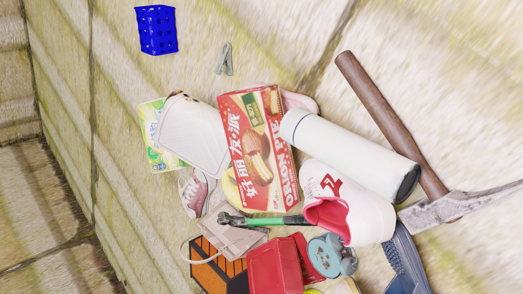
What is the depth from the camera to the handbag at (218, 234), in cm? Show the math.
Edges: (185, 261), (242, 215)
Actual size across the line of sight: about 18.8 cm
Size in the image = sqrt((242 - 185)^2 + (261 - 215)^2) = 73 px
Focal length: about 370 px
Distance = focal length * actual size / size in the image = 370 * 18.8 / 73 = 95.3 cm
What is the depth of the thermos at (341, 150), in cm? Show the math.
Edges: (280, 121), (414, 188)
Actual size across the line of sight: about 23.4 cm
Size in the image = sqrt((414 - 280)^2 + (188 - 121)^2) = 150 px
Distance = focal length * actual size / size in the image = 370 * 23.4 / 150 = 57.7 cm
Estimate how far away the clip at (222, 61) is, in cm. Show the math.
Edges: (227, 41), (227, 75)
Actual size across the line of sight: about 7.6 cm
Size in the image = 75 - 41 = 34 px
Distance = focal length * actual size / size in the image = 370 * 7.6 / 34 = 82.7 cm
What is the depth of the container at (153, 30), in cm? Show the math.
Edges: (156, 4), (156, 55)
Actual size across the line of sight: about 13.4 cm
Size in the image = 55 - 4 = 51 px
Distance = focal length * actual size / size in the image = 370 * 13.4 / 51 = 97.2 cm
